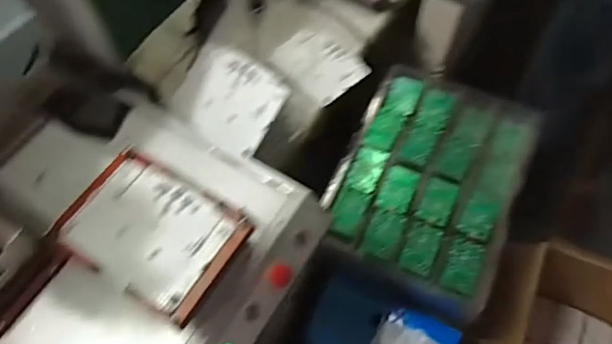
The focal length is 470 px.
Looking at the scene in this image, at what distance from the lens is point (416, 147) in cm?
102.7

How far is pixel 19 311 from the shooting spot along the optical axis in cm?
60.9

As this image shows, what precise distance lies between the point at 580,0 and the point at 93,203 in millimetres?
1141

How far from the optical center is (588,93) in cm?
126.3

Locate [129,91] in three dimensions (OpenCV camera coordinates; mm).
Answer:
(-296, -135, 793)

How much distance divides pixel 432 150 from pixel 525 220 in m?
0.603

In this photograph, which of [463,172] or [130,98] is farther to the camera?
[463,172]

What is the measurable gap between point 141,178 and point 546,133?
120.8 centimetres

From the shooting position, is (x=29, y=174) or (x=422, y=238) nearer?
(x=29, y=174)

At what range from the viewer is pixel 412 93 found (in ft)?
3.615

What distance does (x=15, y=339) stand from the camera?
59.6 centimetres

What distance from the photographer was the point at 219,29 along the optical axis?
3.321 ft

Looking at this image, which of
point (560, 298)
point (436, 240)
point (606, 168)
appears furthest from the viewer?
point (606, 168)

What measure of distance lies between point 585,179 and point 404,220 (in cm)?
89.8

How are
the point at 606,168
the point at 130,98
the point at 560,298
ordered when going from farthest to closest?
1. the point at 606,168
2. the point at 560,298
3. the point at 130,98

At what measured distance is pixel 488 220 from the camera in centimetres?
95.1

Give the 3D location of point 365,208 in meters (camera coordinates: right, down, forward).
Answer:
(0.121, 0.074, 0.969)

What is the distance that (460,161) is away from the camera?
100.9 centimetres

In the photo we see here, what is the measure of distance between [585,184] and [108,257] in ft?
4.816

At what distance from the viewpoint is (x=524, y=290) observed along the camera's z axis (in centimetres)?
106.3

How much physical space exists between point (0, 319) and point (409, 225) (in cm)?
68.7

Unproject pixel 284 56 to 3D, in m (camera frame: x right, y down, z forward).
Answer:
(-0.043, -0.234, 0.957)

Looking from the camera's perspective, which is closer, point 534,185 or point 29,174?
point 29,174
